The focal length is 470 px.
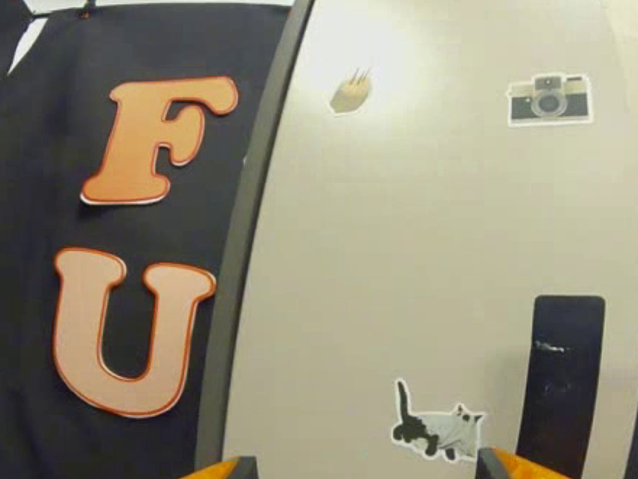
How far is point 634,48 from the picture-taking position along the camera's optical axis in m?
0.381

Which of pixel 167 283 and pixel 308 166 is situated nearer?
pixel 308 166

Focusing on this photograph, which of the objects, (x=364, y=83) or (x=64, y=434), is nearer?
(x=364, y=83)

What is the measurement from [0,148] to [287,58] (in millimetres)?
851

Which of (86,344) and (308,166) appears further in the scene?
(86,344)

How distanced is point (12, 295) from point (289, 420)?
86.3 centimetres

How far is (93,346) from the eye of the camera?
32.53 inches

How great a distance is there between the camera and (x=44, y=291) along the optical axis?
0.861 metres

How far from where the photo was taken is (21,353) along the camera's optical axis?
2.772 ft

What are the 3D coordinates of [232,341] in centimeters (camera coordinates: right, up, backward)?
(-6.3, -8.3, -32.2)

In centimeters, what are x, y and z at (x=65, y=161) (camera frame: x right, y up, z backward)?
(-57.5, 19.9, -92.8)

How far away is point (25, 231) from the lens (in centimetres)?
89.0

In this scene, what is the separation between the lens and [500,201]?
0.273 m

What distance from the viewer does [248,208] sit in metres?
0.351

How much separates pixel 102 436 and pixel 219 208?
586 mm

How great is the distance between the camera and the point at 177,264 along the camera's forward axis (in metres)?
0.861

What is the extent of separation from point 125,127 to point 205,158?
21.7 cm

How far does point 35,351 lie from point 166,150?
568 millimetres

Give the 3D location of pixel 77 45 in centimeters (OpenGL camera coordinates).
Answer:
(-66.8, 59.1, -103.8)

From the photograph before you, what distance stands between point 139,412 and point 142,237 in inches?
15.37

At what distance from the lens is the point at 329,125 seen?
1.161 ft
